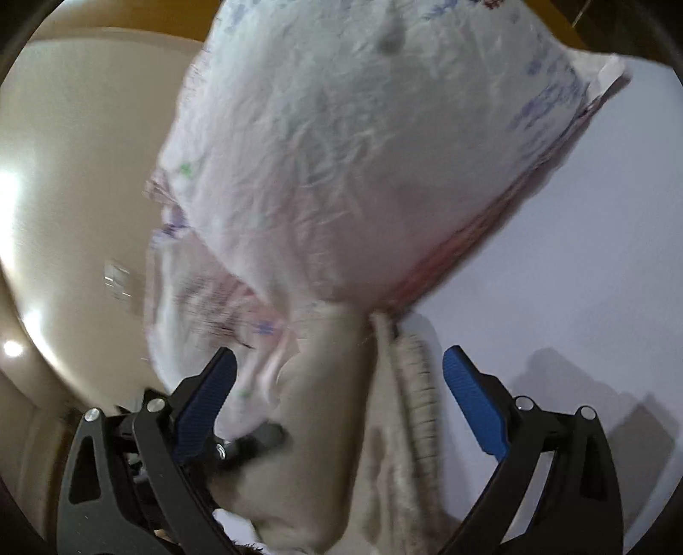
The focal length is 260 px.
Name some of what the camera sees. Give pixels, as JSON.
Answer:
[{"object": "printed garment", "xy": [341, 149]}]

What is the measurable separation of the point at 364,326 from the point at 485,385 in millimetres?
172

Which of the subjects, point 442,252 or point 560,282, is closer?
point 560,282

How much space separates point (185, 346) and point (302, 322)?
21.9 cm

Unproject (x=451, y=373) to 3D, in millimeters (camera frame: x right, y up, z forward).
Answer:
(48, -40, 102)

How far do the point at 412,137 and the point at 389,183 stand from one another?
39 millimetres

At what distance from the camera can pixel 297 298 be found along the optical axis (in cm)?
26.4

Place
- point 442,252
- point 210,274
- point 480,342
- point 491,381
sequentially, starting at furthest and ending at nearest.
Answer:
1. point 210,274
2. point 442,252
3. point 480,342
4. point 491,381

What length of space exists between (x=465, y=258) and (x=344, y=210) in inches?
4.08

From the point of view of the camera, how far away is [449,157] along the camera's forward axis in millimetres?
162

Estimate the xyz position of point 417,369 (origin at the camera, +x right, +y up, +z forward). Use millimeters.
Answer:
(58, -66, 187)

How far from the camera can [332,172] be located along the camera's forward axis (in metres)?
0.180

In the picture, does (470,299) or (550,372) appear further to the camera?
(470,299)

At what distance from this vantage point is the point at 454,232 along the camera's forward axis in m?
0.193

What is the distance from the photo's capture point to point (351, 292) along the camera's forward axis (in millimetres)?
244

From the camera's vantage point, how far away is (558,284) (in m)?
0.112

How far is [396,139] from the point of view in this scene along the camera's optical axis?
0.158 m

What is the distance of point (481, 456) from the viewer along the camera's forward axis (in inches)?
4.28
